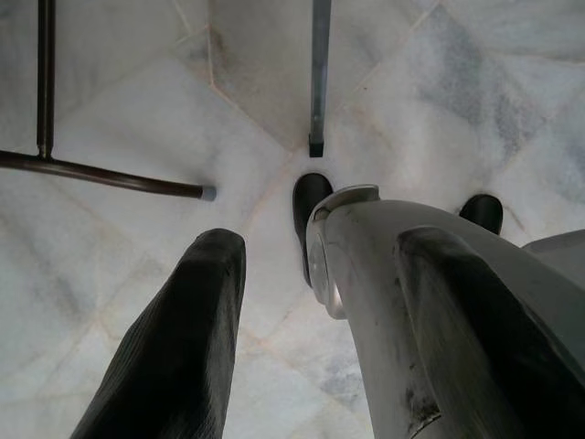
**Question:** What distance is the spot at (270, 390) from the camera at (m)? Just the number.
**Answer:** 0.664

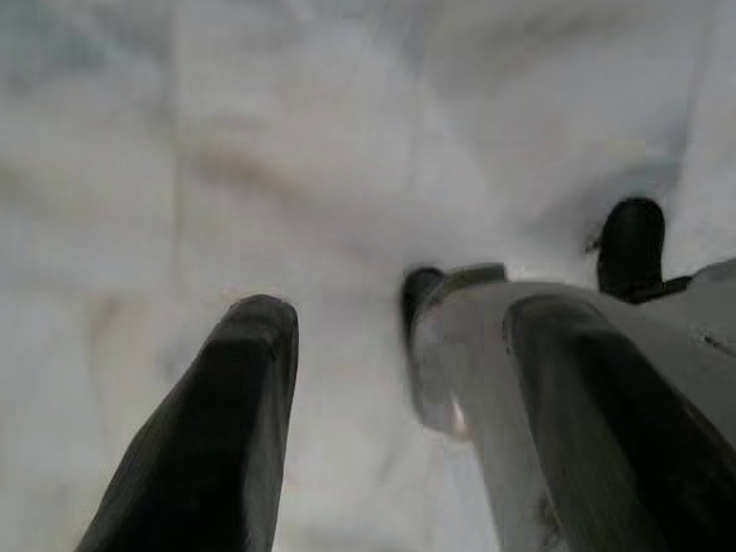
**Question:** What distance is the spot at (620, 347) from the camera at (m)? Just the number.
**Answer:** 0.075

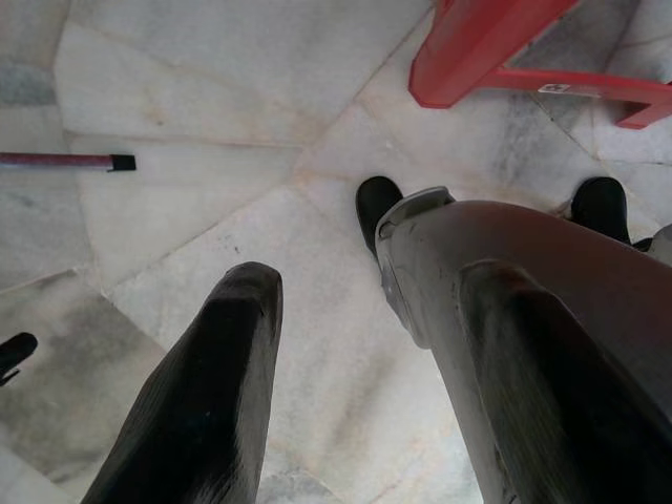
**Question:** What distance is the spot at (239, 43) from the camera at (m)? Just the number.
**Answer:** 0.591

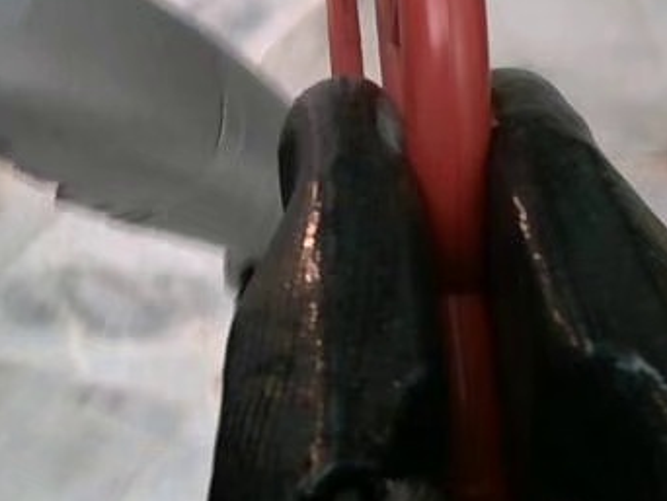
**Question:** What distance is the spot at (254, 82) from the camera at (m)? Just the number.
**Answer:** 0.343

